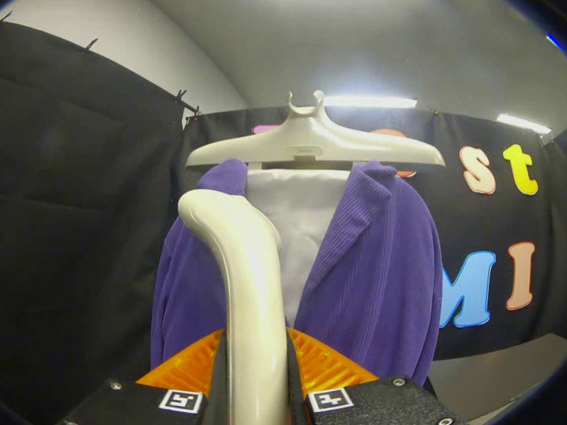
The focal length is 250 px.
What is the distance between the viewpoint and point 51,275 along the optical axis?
1.405 feet

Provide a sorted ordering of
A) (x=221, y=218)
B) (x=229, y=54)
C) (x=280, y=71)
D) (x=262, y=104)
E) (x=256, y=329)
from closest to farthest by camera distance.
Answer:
(x=256, y=329)
(x=221, y=218)
(x=229, y=54)
(x=280, y=71)
(x=262, y=104)

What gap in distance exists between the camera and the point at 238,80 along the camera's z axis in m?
2.546

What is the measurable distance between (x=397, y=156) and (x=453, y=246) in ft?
2.175

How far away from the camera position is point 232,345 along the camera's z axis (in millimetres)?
98

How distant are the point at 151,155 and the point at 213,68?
6.540 ft

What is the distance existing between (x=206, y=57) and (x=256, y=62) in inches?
20.91

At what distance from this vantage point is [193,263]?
257 mm

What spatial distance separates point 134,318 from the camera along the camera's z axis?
0.653 meters

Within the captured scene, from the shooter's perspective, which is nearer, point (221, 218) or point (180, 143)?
point (221, 218)

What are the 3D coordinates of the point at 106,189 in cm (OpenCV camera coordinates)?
(-55.4, -9.1, 64.3)

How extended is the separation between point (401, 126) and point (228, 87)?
226.4cm

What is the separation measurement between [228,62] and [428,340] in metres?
2.938

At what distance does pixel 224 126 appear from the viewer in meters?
1.050

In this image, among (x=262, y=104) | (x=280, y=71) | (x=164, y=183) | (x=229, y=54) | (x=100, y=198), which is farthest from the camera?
(x=262, y=104)

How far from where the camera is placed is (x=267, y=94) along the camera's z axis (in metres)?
2.830

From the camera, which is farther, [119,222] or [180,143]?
[180,143]

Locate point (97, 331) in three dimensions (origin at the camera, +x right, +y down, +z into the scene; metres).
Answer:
(-0.564, 0.424, 0.527)

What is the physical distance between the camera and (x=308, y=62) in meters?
2.162

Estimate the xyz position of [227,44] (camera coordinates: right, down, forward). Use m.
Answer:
(-0.489, -1.929, 1.896)

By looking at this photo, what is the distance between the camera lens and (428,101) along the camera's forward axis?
2410mm

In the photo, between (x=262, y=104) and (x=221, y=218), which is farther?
(x=262, y=104)

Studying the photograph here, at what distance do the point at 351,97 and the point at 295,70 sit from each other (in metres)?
0.795
